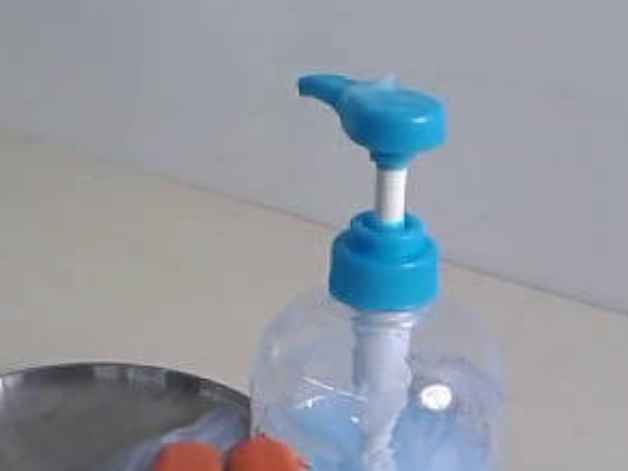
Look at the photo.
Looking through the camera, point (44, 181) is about 37.4 inches away.
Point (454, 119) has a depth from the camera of 30.9 inches.
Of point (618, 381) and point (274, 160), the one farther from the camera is point (274, 160).
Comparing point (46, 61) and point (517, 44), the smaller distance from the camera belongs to point (517, 44).
